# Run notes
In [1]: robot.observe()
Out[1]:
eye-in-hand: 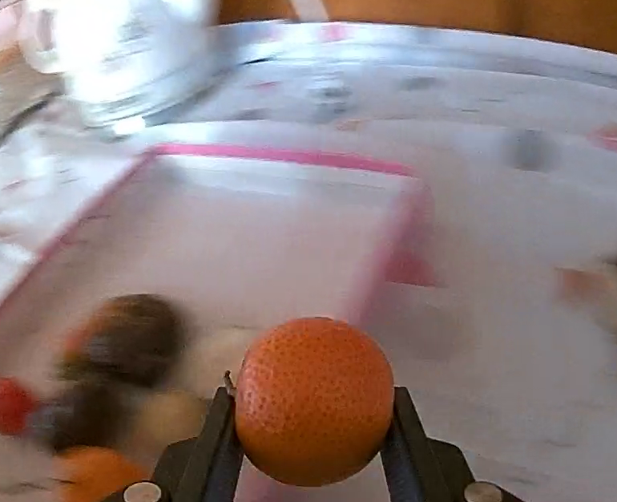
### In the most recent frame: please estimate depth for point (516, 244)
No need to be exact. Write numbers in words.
Nine inches

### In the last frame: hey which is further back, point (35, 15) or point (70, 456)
Point (35, 15)

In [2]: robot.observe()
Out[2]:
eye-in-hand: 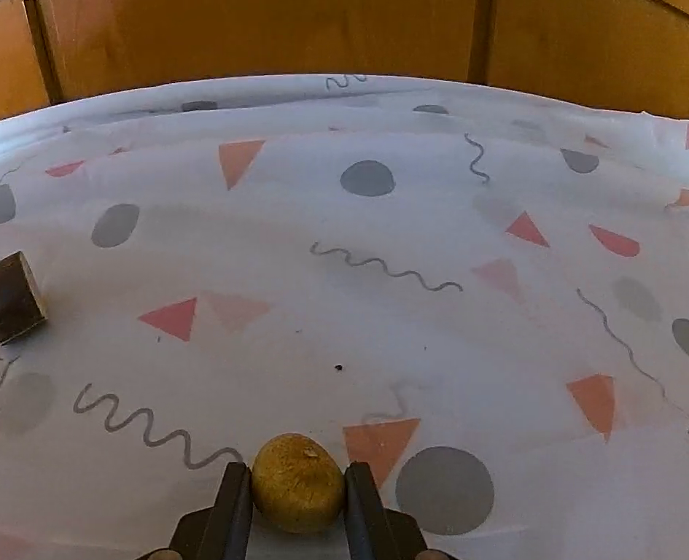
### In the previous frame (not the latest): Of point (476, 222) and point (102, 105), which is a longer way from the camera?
Point (102, 105)

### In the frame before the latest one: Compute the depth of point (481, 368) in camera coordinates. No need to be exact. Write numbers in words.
Eight inches

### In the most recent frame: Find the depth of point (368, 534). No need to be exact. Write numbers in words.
Three inches

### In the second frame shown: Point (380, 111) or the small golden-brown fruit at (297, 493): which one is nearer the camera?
The small golden-brown fruit at (297, 493)

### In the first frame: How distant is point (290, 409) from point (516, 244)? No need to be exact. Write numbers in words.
Seven inches

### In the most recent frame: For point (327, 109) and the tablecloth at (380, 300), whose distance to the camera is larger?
Point (327, 109)

